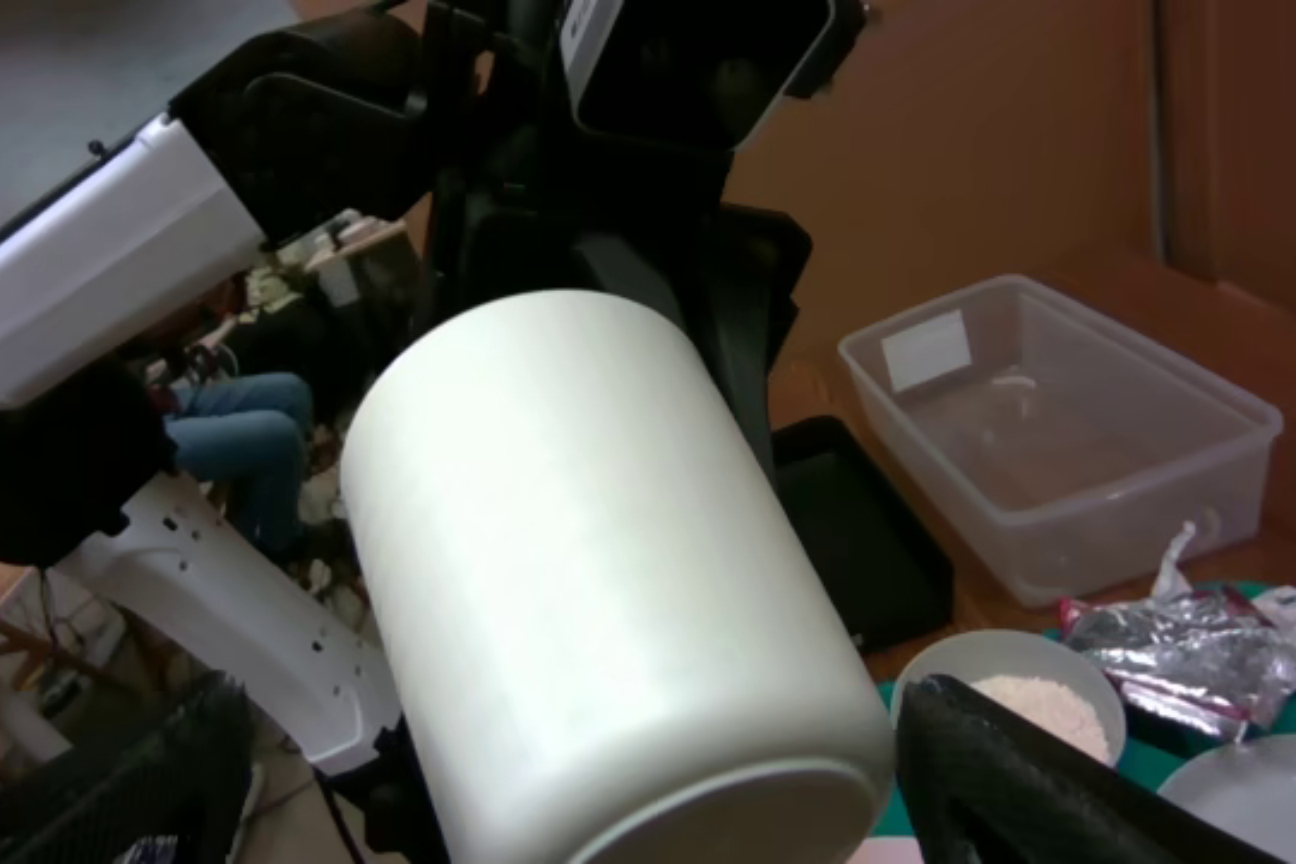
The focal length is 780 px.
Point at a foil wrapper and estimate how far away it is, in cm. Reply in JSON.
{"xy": [1201, 663], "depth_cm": 42.2}
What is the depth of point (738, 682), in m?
0.085
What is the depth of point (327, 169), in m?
0.253
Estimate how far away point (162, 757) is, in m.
0.075
